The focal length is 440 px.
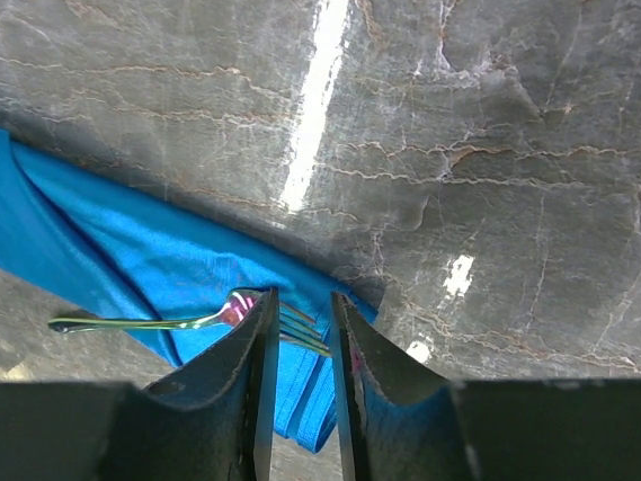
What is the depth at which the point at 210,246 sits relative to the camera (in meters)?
0.175

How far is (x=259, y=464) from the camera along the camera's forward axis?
10.6 centimetres

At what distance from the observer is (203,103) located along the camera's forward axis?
15.7 centimetres

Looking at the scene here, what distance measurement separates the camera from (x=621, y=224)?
0.126 m

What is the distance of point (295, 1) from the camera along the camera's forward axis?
0.129 metres

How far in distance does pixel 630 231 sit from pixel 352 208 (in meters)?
0.083

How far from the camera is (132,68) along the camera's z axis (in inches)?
6.32

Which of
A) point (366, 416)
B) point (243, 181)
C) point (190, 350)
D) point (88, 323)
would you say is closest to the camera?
point (366, 416)

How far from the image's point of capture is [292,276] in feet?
0.557

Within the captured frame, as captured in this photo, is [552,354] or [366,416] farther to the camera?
[552,354]

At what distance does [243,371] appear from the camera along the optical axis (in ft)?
0.282

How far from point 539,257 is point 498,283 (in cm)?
1.6

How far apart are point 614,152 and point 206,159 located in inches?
5.20

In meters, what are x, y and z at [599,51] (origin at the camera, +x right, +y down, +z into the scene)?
(0.069, -0.047, 0.109)

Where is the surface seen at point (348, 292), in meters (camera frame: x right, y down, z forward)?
(0.011, 0.020, 0.171)

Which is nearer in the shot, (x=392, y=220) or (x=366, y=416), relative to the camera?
(x=366, y=416)

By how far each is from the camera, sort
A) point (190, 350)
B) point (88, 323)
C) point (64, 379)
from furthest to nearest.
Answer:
1. point (64, 379)
2. point (88, 323)
3. point (190, 350)

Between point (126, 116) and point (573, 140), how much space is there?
6.16 inches

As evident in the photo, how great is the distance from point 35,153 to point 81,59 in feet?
0.159

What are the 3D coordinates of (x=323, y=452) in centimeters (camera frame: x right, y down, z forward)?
(0.2, 11.2, 23.2)

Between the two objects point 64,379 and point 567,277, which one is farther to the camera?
point 64,379

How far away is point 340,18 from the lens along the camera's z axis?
12.7 centimetres

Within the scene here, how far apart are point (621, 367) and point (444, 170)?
89 millimetres
